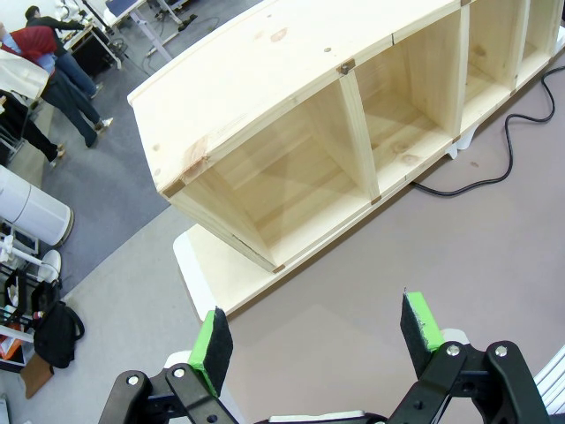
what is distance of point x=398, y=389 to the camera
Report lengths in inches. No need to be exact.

The depth is 17 in.

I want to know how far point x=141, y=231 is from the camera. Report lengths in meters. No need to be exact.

It's roughly 2.00 m from the lens.

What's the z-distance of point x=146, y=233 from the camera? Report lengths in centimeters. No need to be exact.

It's about 197 cm away.

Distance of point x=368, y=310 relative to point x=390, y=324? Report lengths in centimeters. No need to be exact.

Somewhere around 4 cm.

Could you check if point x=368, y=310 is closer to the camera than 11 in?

no

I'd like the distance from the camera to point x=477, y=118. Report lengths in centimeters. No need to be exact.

Maybe 48 cm.

